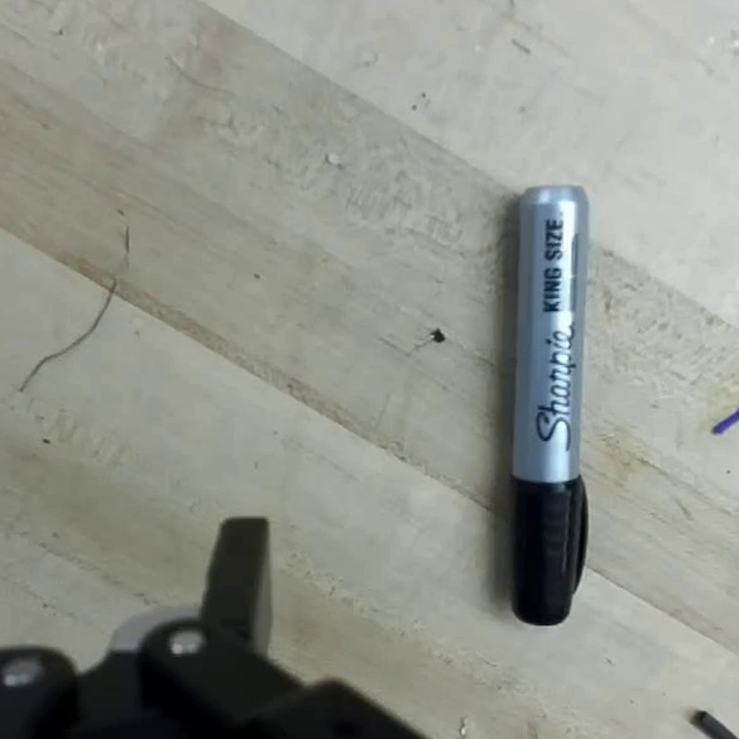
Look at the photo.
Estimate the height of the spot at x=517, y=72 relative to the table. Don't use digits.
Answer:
zero centimetres
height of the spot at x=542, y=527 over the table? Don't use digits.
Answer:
two centimetres
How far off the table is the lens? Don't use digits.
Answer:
thirty centimetres
